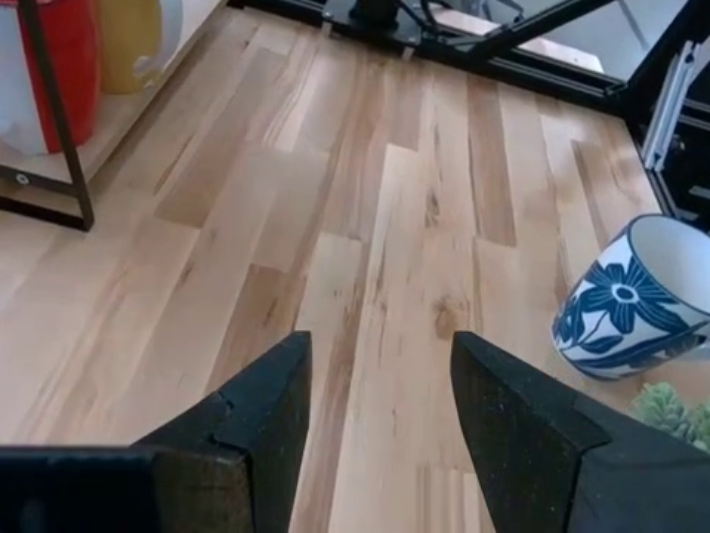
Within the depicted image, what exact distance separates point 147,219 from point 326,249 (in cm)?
13.8

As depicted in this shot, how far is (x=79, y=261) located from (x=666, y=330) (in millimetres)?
383

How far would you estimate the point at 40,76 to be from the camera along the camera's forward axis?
247 mm

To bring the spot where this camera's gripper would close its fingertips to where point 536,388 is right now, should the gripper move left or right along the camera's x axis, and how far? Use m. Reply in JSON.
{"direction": "right", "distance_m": 0.021}

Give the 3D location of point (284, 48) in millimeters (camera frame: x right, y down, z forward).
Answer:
(-83, -256, 562)

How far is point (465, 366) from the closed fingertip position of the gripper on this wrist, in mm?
18

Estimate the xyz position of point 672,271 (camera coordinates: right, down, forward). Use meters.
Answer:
(0.217, 0.004, 0.330)

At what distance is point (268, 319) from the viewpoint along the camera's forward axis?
33.0cm

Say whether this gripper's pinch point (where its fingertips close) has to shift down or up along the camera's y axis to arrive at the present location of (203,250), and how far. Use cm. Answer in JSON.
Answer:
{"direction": "up", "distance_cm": 3.1}

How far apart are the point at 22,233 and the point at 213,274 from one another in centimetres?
13.3

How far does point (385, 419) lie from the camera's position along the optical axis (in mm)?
305

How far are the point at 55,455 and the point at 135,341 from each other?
0.288 meters

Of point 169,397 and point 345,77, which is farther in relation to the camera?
point 345,77

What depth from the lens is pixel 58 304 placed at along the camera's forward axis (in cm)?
29.9

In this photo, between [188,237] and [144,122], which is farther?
[144,122]

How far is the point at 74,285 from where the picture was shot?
0.310m

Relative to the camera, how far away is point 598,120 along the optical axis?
637 mm

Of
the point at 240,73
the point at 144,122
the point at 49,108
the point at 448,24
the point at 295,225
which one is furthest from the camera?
the point at 448,24

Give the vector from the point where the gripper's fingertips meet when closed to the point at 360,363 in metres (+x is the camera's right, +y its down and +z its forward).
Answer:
(-0.004, 0.046, 0.216)

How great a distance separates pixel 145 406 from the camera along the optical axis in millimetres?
274

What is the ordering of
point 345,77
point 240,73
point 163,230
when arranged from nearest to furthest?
point 163,230 → point 240,73 → point 345,77

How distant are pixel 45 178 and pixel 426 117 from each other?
383 millimetres

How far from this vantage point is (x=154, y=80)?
1.273 ft

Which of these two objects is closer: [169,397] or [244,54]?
[169,397]

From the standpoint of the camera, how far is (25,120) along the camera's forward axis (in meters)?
0.278

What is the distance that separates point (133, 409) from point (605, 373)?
322mm

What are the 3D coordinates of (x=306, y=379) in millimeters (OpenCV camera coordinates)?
(-9, 21, 91)
